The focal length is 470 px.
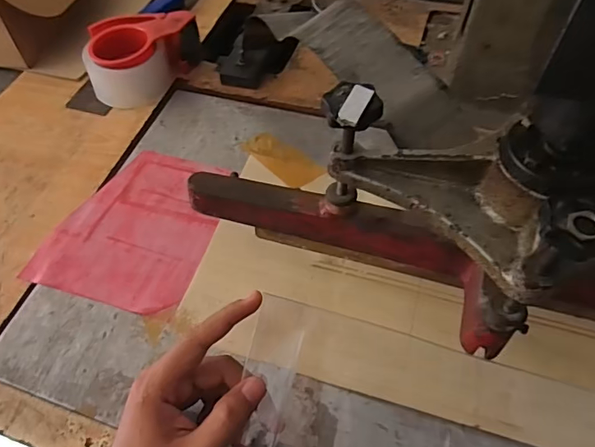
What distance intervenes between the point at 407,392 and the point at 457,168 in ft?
0.587

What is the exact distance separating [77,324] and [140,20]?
15.60 inches

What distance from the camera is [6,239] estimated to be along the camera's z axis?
461mm

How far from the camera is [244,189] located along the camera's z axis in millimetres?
392

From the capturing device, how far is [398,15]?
2.359ft

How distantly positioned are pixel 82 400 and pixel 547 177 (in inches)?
14.34

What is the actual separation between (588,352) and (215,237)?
331 millimetres

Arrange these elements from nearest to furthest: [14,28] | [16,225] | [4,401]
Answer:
1. [4,401]
2. [16,225]
3. [14,28]

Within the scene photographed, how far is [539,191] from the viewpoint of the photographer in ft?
0.906

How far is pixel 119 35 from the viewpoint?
57.2cm

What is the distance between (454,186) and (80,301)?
0.333 m

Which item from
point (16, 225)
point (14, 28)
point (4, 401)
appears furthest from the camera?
point (14, 28)

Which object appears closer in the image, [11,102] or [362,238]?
[362,238]

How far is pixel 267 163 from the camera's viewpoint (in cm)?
52.9

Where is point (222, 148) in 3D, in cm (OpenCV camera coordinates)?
(-9.0, -8.6, 54.6)

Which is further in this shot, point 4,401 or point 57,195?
point 57,195

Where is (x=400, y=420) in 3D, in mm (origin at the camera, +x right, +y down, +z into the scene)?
(77, 152, 361)

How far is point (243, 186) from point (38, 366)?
235 mm

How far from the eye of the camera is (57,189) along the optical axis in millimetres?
503

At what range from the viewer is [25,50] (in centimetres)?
62.2

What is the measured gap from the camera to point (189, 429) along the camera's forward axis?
11.11 inches

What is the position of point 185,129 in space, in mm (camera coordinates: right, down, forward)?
(-138, -113, 564)
